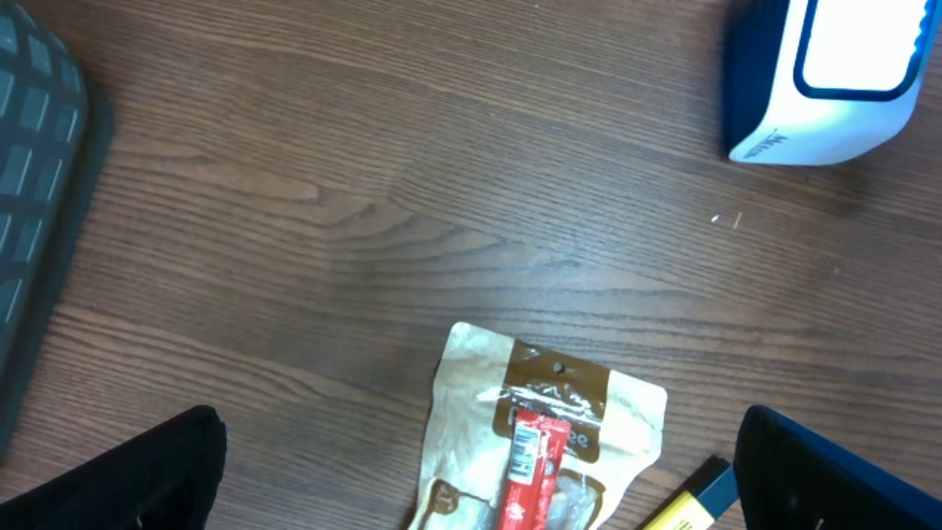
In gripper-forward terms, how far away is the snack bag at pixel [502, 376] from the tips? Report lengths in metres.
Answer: Along the gripper's pointing direction, the snack bag at pixel [502, 376] lies ahead of the fingertips by 0.181 m.
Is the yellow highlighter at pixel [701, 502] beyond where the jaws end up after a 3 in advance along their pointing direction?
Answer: Yep
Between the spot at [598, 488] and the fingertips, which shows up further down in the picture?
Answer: In the picture, the spot at [598, 488] appears further down.
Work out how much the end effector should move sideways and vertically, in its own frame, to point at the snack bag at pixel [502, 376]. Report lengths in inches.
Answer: The alignment correction needed for the snack bag at pixel [502, 376] in the gripper frame is 0.7 in right and 5.2 in down.
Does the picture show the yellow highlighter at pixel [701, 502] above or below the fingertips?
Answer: The yellow highlighter at pixel [701, 502] appears below the fingertips in the picture.
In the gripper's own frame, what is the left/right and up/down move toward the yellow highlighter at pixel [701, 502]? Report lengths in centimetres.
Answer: To line the gripper up with the yellow highlighter at pixel [701, 502] in its own frame, it should move 15.0 cm right and 20.5 cm down.
